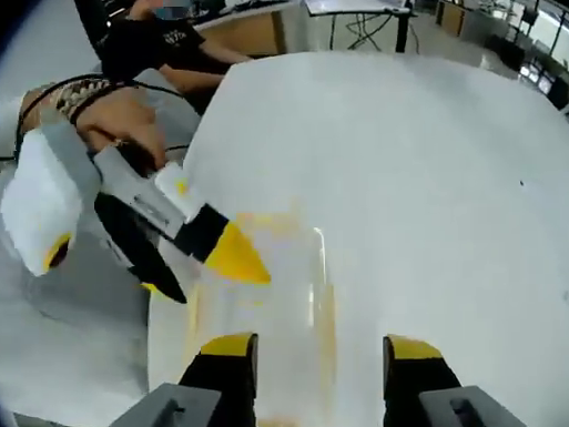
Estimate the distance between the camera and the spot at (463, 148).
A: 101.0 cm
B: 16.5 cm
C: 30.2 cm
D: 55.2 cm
C: 30.2 cm
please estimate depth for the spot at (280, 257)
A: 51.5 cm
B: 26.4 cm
B: 26.4 cm
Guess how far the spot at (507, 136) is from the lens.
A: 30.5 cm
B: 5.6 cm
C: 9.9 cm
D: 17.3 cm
A: 30.5 cm
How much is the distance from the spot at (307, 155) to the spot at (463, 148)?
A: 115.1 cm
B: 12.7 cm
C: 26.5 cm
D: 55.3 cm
C: 26.5 cm
